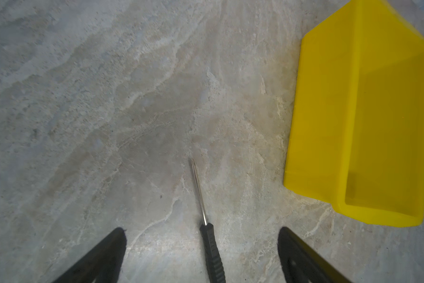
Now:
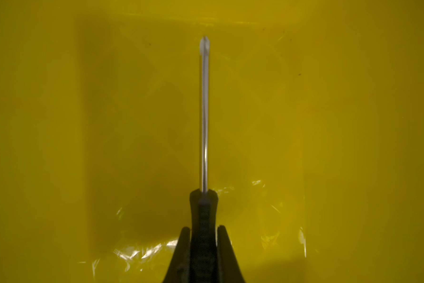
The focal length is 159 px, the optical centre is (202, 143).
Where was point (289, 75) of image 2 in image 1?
[365, 92]
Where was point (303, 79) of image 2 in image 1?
[372, 95]
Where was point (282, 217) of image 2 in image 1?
[354, 151]
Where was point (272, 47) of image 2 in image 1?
[361, 79]
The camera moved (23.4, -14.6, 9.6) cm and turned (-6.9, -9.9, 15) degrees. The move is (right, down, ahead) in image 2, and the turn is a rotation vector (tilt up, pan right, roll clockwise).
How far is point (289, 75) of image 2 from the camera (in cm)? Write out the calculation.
Same point in image 1: (365, 92)
Lens distortion: small, but non-square pixels can throw off triangulation
Depth ≈ 12.1 cm
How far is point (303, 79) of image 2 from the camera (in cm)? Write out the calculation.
Same point in image 1: (372, 95)
Lens distortion: small
Without the rotation = (372, 95) rotated by (6.9, 9.9, -15) degrees = (433, -4)
Disparity in x = 433 − 303 = 130 px
Pixels from centre = 433 − 202 = 231 px
Depth = (focal length × move right − pixels from centre × move ahead) / disparity = (159 × 23.4 − 231 × 9.6) / 130 = (3720.6 − 2217.6) / 130 = 1503 / 130 = 11.6 cm
